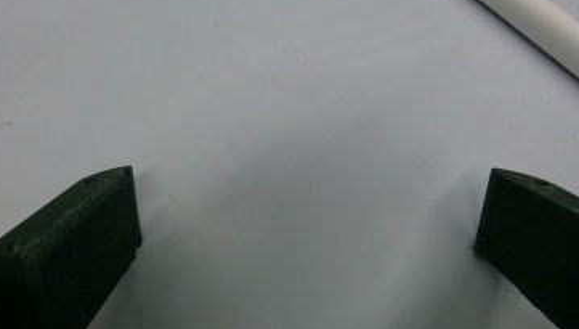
Range to the spot at pixel (100, 323), in centimeters? Format: JSON -> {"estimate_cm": 8.7}
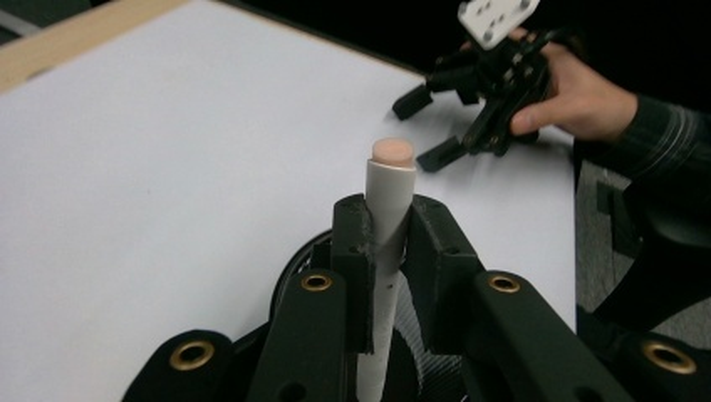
Range to the spot at pixel (29, 314), in centimeters? Format: JSON -> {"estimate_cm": 21.4}
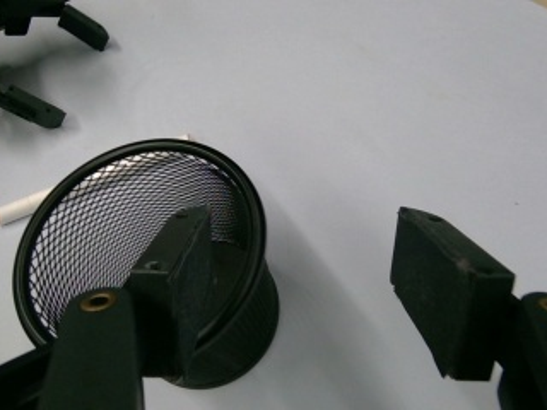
Range to the spot at pixel (291, 29), in centimeters? Format: JSON -> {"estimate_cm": 33.4}
